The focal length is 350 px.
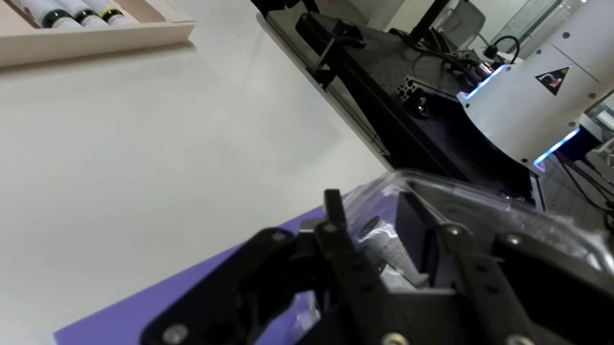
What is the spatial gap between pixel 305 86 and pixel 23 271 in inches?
14.65

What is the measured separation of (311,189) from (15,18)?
0.28 meters

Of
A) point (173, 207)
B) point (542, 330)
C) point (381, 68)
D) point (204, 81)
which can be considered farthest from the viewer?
point (381, 68)

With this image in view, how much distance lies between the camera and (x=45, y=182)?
0.690 feet

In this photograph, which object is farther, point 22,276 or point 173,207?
point 173,207

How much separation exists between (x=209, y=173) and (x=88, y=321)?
13.5cm

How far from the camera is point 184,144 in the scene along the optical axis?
29.1 centimetres

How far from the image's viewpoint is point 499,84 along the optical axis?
19.25 inches

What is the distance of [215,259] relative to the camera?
234 mm

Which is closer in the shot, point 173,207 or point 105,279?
point 105,279

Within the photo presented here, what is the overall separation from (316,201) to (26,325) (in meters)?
0.22

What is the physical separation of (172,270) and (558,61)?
487mm

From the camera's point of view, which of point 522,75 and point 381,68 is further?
point 381,68

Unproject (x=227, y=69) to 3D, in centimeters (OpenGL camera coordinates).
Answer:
(-9.4, 12.1, -40.4)

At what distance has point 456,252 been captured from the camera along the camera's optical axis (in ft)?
0.35

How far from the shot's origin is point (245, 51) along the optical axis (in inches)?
17.97

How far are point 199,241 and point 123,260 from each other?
1.88 inches

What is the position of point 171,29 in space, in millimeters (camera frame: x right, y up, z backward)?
(-139, 147, -358)

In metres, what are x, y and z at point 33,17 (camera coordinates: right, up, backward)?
(-0.219, 0.125, -0.281)

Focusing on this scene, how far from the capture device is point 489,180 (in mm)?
472

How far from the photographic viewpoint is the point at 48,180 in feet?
0.69

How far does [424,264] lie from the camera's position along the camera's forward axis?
138mm

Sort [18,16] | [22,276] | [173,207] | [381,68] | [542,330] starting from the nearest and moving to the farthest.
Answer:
[542,330]
[22,276]
[173,207]
[18,16]
[381,68]
